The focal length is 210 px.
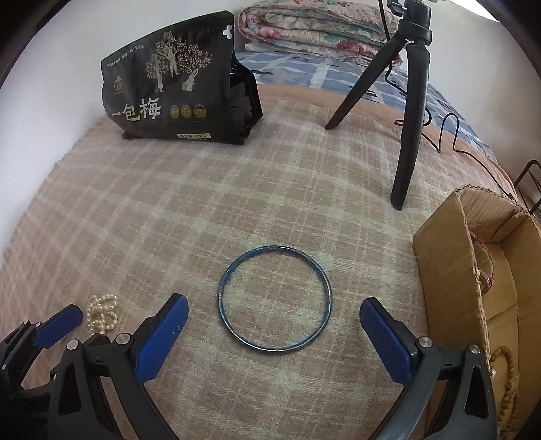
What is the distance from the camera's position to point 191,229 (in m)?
0.15

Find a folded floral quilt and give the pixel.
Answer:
(321, 20)

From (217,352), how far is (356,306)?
0.293 feet

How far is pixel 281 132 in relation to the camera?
0.22m

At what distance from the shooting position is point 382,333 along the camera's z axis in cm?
7.9

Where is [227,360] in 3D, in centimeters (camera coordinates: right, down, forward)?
(-2.6, 7.2, 10.3)

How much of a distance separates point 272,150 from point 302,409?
0.707 ft

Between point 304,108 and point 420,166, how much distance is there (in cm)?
17.7

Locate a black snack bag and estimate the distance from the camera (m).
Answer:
(176, 81), 0.158 m

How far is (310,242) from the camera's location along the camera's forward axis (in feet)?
0.47

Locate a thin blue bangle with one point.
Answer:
[274,299]

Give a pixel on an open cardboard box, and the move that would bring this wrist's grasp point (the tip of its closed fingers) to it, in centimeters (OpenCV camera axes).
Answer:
(449,270), offset (10.1, -1.6, -4.4)

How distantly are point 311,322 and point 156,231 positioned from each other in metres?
0.13

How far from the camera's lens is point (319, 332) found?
0.361 ft

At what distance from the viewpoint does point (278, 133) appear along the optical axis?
217mm

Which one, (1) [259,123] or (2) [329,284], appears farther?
(1) [259,123]

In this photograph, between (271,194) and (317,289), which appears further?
(271,194)

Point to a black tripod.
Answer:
(409, 101)

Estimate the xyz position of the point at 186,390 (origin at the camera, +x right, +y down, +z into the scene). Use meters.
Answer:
(-0.051, 0.092, 0.091)

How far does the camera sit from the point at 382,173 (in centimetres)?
18.6

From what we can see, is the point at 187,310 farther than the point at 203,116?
No

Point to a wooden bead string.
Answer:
[503,369]

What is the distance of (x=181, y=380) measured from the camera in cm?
9.4
